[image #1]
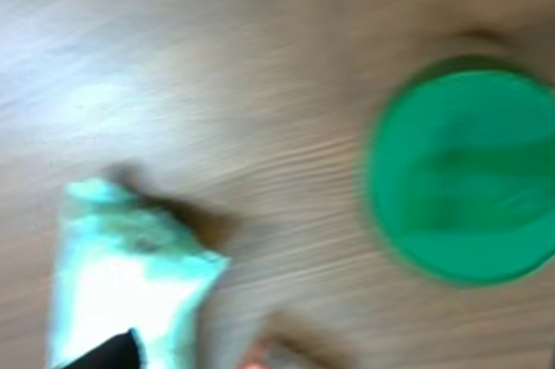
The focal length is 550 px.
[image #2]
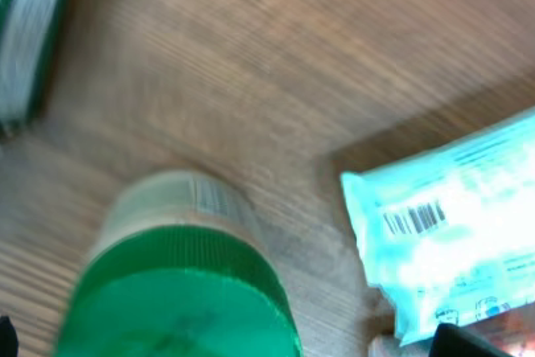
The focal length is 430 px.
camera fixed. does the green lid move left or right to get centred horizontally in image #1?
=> left
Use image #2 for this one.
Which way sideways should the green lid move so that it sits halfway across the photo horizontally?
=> right
